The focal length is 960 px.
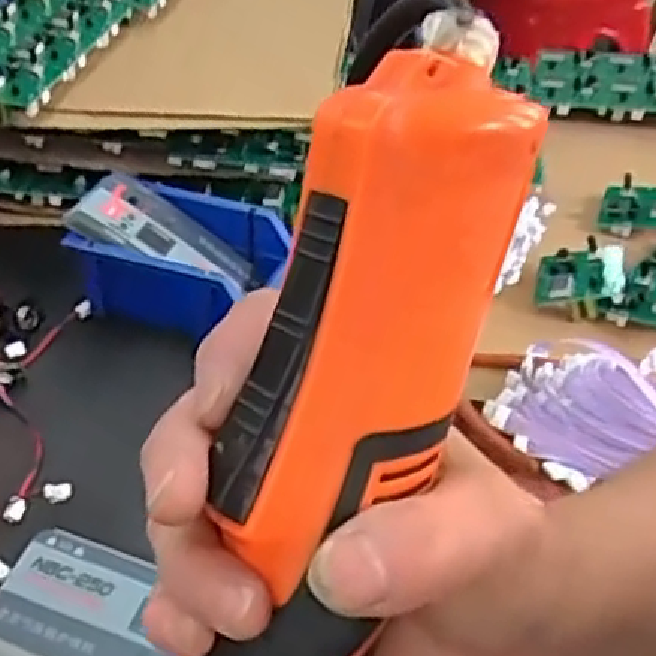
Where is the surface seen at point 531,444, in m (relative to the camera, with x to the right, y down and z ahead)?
(0.140, 0.083, 0.708)

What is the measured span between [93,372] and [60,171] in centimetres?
22.8

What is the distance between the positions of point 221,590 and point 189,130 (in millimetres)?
642

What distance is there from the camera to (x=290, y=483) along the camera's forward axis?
19.3 cm

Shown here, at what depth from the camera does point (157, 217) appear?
0.749 metres

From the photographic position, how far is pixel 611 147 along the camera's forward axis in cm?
104.6

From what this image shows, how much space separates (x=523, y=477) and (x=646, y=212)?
325 millimetres

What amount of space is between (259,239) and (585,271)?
0.876 ft

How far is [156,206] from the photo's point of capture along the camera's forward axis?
2.466 feet

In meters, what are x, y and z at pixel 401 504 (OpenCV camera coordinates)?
(0.014, 0.035, 0.193)

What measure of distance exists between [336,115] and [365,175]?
16 millimetres

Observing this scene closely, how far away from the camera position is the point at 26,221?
2.788ft

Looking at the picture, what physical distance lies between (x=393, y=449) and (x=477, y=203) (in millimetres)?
50

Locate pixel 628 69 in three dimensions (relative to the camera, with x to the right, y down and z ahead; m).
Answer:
(0.312, -0.273, 1.094)

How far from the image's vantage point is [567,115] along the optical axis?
106.7cm

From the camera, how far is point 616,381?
0.710 m

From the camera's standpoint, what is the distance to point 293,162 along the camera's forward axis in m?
0.809

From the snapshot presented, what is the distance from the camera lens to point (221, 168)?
2.666ft
